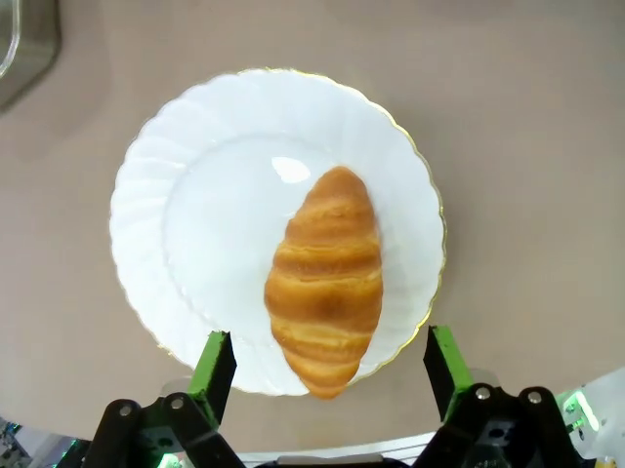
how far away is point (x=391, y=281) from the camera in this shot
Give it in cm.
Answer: 21.1 centimeters
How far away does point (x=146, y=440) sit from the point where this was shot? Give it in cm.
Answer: 8.2 centimeters
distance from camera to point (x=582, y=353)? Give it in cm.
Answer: 22.0 centimeters
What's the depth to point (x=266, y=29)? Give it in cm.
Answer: 18.2 centimeters
